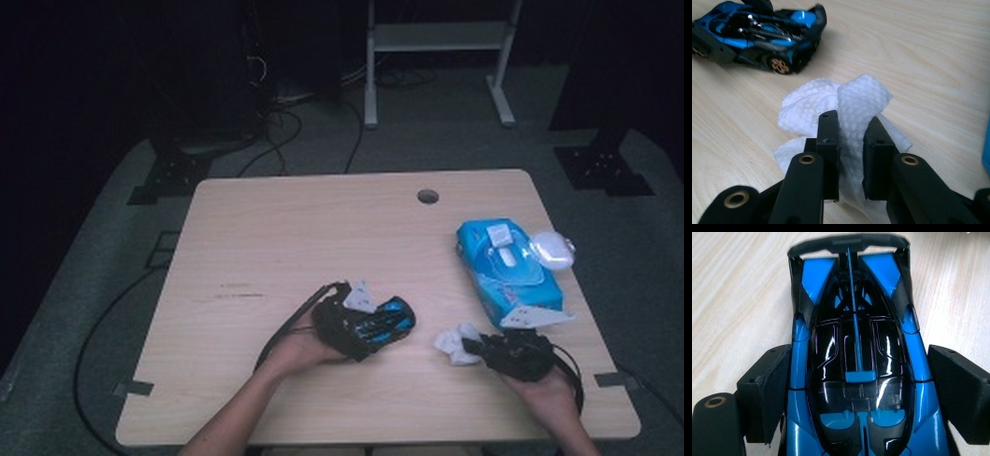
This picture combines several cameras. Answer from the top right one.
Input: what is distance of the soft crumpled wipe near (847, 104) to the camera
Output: 3.7 inches
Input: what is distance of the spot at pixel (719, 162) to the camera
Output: 5.6 inches
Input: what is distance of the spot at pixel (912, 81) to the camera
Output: 6.5 inches
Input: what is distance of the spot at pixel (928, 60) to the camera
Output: 7.0 inches
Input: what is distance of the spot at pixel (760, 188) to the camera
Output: 5.0 inches
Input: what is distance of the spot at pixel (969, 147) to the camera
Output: 5.2 inches
